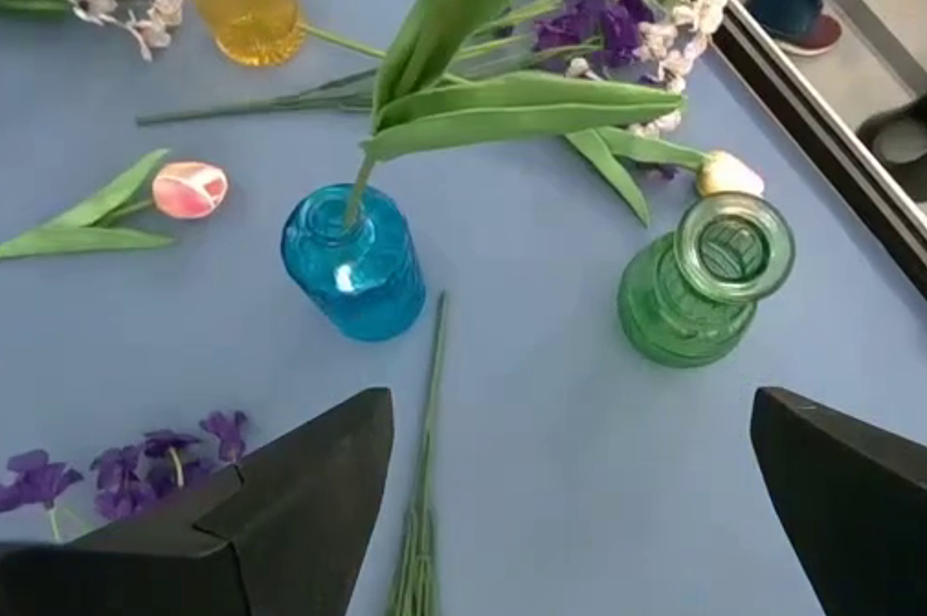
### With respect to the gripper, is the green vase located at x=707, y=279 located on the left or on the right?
Right

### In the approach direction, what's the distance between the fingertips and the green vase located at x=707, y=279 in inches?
5.6 in

